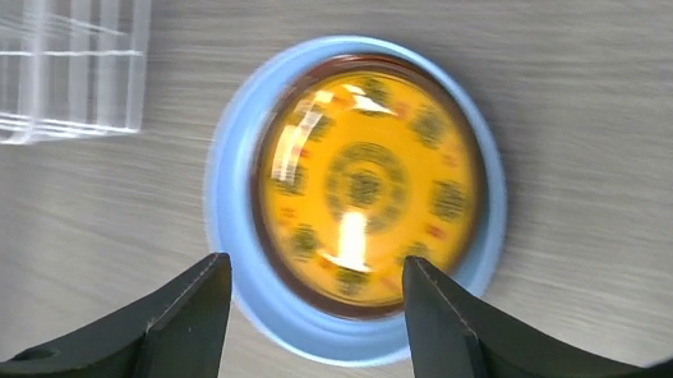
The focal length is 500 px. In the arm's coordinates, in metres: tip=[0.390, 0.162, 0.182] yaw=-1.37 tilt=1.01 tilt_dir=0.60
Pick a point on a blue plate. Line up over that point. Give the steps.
Blue plate: pixel (226, 198)
Going straight down, the gripper lands at: (457, 242)
Gap right in the image ≈ -0.164 m
Gap up in the image ≈ 0.025 m
Image right, in the arm's axes = (cos(yaw), sin(yaw)) = (cos(-1.37), sin(-1.37)) = (0.199, -0.980)
Image up, in the arm's axes = (-sin(yaw), cos(yaw)) = (0.980, 0.199)
Move = gap right · image right + gap up · image up = -0.164 · (0.199, -0.980) + 0.025 · (0.980, 0.199) = (-0.008, 0.166) m
New position = tip + move = (0.390, 0.162) + (-0.008, 0.166) = (0.382, 0.328) m
Length of the move = √((-0.008)² + 0.166²) = 0.166 m
Lined up to begin with (within 0.02 m)? 0.166 ≥ 0.02, so no
